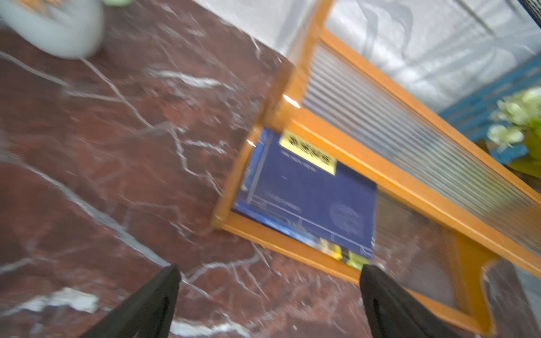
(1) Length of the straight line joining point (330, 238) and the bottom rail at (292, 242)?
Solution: around 4.8 cm
